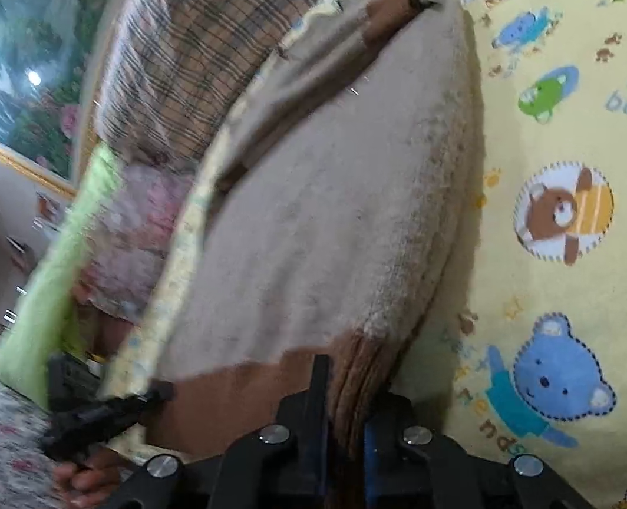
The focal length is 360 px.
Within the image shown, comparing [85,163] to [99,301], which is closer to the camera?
[99,301]

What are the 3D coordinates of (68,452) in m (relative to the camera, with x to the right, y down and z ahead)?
(-0.179, 0.137, 0.185)

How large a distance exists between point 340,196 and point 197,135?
681mm

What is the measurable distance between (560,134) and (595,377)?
0.236 ft

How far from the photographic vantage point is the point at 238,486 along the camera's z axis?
0.061 meters

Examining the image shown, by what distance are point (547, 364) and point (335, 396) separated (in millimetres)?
58

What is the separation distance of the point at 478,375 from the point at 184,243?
695mm

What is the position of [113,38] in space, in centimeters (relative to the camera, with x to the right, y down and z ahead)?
(-59.9, -63.6, 80.4)

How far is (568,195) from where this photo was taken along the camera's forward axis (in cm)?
7.9

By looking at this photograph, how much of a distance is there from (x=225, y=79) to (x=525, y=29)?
2.224 feet

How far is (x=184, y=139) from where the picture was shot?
813mm

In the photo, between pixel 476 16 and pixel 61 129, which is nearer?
pixel 476 16

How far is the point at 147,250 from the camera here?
0.780 meters

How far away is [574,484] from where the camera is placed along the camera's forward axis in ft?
0.181

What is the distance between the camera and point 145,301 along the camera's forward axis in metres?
0.778

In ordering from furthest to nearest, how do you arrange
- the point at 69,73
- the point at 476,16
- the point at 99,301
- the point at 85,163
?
the point at 85,163
the point at 69,73
the point at 99,301
the point at 476,16

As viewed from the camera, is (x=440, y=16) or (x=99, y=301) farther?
(x=99, y=301)

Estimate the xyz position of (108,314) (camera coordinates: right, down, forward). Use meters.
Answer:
(-0.498, 0.138, 0.763)

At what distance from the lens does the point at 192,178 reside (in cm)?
87.4

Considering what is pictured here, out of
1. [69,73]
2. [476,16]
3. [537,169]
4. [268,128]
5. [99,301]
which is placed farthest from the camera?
[69,73]

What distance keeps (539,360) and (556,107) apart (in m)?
0.081

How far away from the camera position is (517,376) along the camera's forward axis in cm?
7.8

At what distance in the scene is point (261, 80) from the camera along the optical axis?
623 mm
